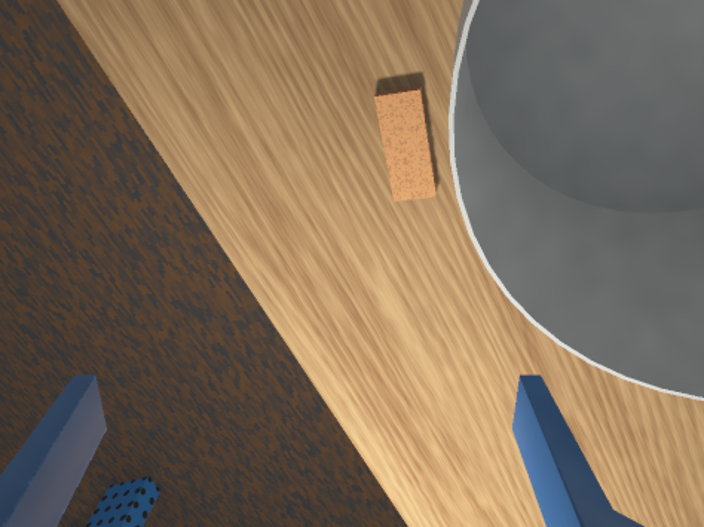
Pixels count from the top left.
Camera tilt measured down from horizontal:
56 degrees
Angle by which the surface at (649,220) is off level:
86 degrees
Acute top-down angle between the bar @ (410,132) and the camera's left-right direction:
78 degrees
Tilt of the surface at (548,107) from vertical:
90 degrees
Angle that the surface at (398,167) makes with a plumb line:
90 degrees
